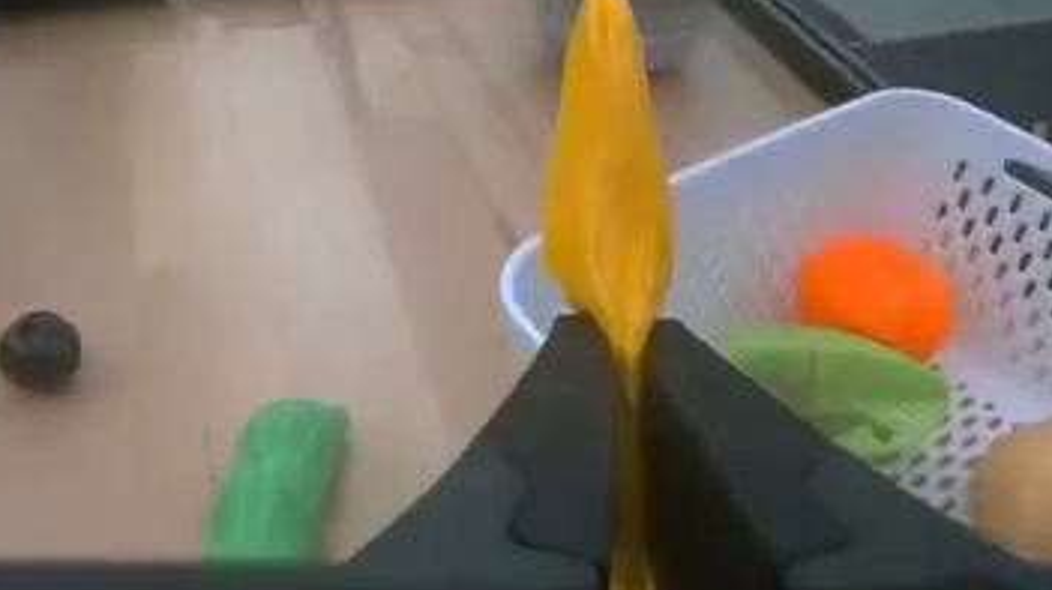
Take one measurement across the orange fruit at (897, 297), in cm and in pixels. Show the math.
True size ~ 5.1 cm
Endpoints: (802, 268), (954, 315)
Apparent size = sqrt((954 - 802)**2 + (315 - 268)**2) = 159 px
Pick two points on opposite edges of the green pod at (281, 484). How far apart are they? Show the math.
True size ~ 2.8 cm
Endpoints: (228, 470), (326, 497)
Apparent size = sqrt((326 - 228)**2 + (497 - 470)**2) = 102 px
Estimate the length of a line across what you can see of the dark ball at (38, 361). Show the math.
True size ~ 2.5 cm
Endpoints: (38, 312), (38, 390)
Apparent size = 390 - 312 = 78 px
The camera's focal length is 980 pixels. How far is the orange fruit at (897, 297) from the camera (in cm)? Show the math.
Depth = focal length * true size / apparent size = 980 * 5.1 / 159 = 31.4 cm
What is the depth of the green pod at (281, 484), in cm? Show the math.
Depth = focal length * true size / apparent size = 980 * 2.8 / 102 = 26.9 cm
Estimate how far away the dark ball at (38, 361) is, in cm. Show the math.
Depth = focal length * true size / apparent size = 980 * 2.5 / 78 = 31.4 cm
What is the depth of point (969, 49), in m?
2.404
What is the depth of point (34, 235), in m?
0.381
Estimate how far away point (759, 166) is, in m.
0.308
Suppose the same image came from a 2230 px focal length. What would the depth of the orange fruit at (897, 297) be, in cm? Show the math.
Depth = focal length * true size / apparent size = 2230 * 5.1 / 159 = 71.5 cm
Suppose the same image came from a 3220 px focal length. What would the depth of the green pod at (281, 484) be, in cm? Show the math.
Depth = focal length * true size / apparent size = 3220 * 2.8 / 102 = 88.4 cm
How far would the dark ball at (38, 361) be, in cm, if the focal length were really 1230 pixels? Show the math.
Depth = focal length * true size / apparent size = 1230 * 2.5 / 78 = 39.4 cm
